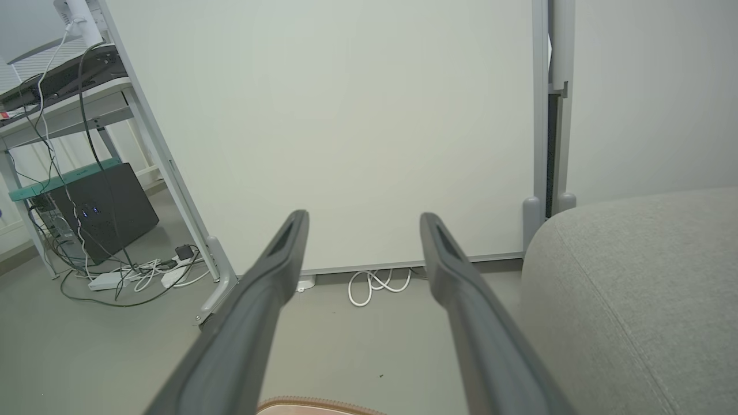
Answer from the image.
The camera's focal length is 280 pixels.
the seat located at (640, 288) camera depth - 27 centimeters.
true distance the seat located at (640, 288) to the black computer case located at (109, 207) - 226 centimeters.
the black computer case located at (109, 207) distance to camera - 163 centimeters.
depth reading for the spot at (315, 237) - 86 centimeters.
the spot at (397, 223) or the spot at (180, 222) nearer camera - The spot at (397, 223).
